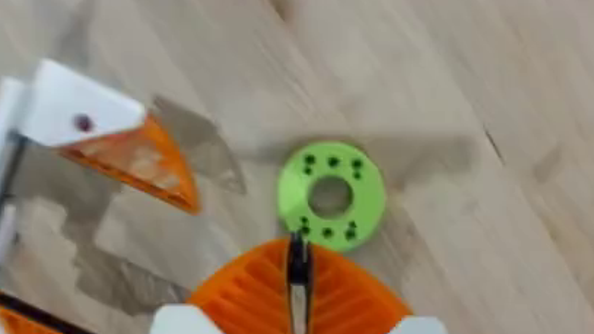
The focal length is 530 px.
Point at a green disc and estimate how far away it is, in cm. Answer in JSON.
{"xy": [324, 159], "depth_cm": 42.8}
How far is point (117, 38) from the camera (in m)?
0.429
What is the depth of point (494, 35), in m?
0.428
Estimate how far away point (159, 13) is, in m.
0.425
